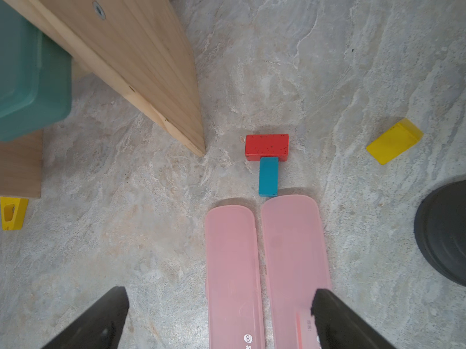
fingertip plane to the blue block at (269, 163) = 19.6 cm.
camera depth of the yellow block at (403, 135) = 23.0 cm.
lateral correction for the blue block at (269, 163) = Right.
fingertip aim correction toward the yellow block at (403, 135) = Right 21.4 cm and up 3.2 cm.
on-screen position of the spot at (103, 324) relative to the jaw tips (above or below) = Below.
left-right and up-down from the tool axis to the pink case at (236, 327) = Right 2.2 cm and down 20.7 cm.
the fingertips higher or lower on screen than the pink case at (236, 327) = Higher.
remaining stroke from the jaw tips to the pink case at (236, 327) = 10.0 cm.
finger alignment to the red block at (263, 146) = Right 5.9 cm and up 0.8 cm.
